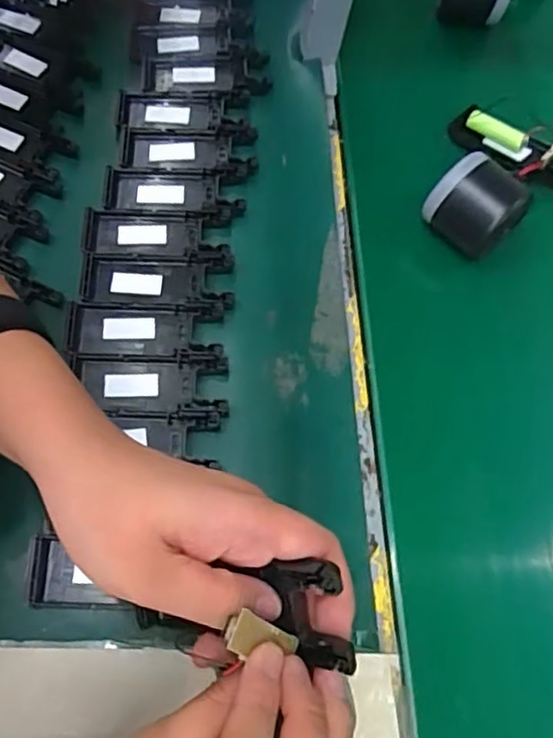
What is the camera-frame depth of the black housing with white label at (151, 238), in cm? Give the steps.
Edges: (84, 237), (219, 247)
Real span parallel to the image plane ~ 9.7 cm
Span in pixels = sqrt((219 - 84)**2 + (247 - 237)**2) = 135 px
Focal length ~ 650 px
Distance = focal length * real span / span in pixels = 650 * 9.7 / 135 = 46.7 cm
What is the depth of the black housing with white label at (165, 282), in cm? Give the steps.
Edges: (82, 284), (231, 292)
Real span parallel to the image plane ~ 10.4 cm
Span in pixels = sqrt((231 - 82)**2 + (292 - 284)**2) = 149 px
Distance = focal length * real span / span in pixels = 650 * 10.4 / 149 = 45.4 cm
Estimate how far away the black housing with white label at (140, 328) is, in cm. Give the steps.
Edges: (67, 335), (197, 344)
Real span parallel to the image plane ~ 8.7 cm
Span in pixels = sqrt((197 - 67)**2 + (344 - 335)**2) = 130 px
Distance = focal length * real span / span in pixels = 650 * 8.7 / 130 = 43.5 cm
